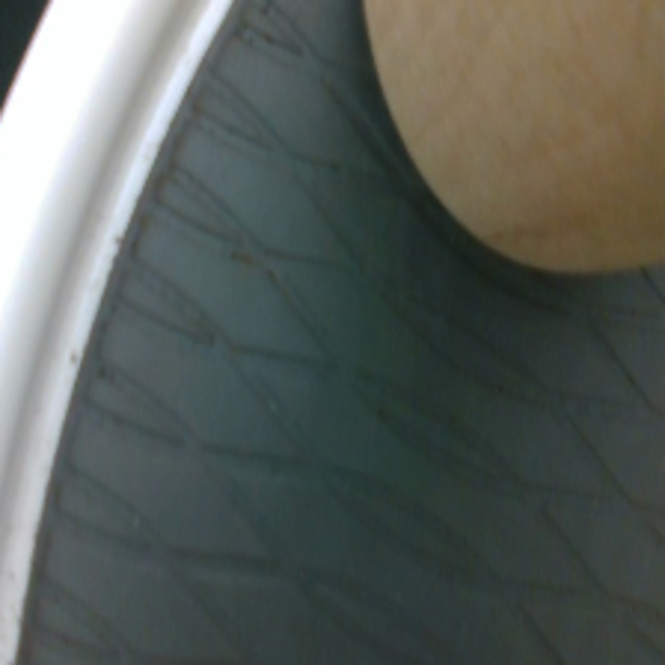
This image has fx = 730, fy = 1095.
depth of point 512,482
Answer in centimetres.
10.8 cm

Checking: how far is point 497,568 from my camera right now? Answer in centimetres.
10.7 cm

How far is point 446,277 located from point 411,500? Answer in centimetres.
2.2 cm

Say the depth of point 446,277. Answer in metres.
0.107 m

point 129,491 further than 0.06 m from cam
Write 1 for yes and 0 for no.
1

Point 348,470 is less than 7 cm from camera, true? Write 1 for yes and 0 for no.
0

